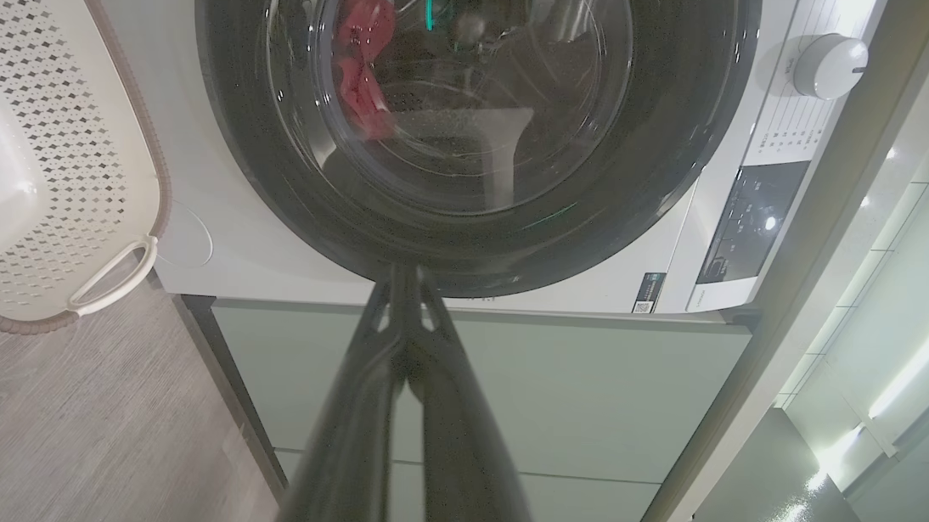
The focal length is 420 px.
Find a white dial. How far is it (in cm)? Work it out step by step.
Location: (825, 65)
Edges: (820, 99), (837, 33)
Size in the image = sqrt((837 - 820)^2 + (99 - 33)^2) = 68 px
True size ≈ 5.7 cm
Depth = focal length * true size / size in the image = 420 * 5.7 / 68 = 35.2 cm
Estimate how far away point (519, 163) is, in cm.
48.6
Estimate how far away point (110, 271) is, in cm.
41.8
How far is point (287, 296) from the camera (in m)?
0.619
